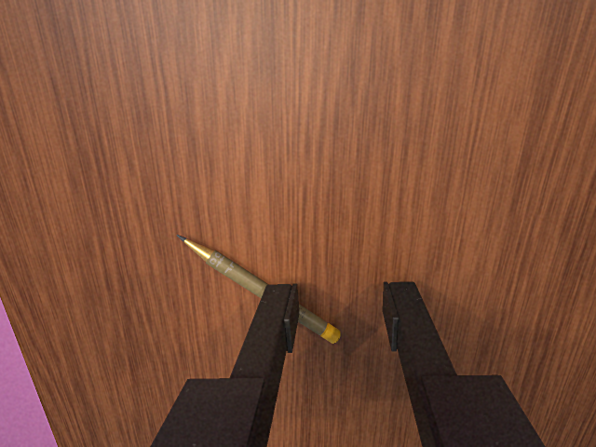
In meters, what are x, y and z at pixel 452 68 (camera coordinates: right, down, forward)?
(0.059, -0.060, 0.111)

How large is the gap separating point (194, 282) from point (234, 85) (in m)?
0.095

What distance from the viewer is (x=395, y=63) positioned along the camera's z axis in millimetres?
114

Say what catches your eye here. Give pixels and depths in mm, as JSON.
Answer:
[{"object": "pen", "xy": [259, 287], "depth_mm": 148}]

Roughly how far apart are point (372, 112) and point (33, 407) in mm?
265

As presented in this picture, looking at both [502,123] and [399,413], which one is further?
[399,413]

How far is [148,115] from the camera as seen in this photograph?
0.442 ft

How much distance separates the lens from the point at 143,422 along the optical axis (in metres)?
0.200

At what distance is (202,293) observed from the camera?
0.162 m

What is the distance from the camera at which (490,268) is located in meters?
0.136

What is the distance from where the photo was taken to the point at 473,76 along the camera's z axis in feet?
0.365

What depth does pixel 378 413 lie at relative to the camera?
0.176m

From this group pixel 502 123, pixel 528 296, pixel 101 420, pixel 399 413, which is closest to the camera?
pixel 502 123

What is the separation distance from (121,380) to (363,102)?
0.657 feet

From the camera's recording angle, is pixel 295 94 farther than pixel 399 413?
No

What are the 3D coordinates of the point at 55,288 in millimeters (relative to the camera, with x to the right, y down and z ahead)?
(-122, 33, 172)

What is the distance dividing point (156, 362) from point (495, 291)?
0.606ft

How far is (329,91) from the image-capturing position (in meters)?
0.121
